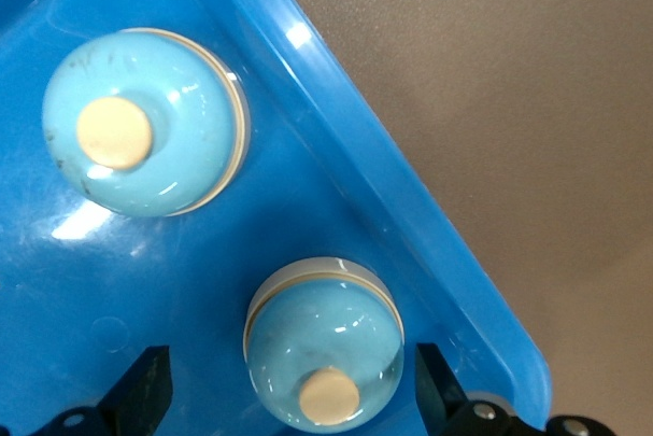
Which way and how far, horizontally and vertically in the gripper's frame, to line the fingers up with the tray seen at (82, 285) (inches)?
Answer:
3.4 in left; 1.0 in up
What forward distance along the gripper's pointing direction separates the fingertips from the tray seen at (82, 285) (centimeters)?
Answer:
0.9 cm
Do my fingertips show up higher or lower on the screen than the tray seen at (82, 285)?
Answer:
lower
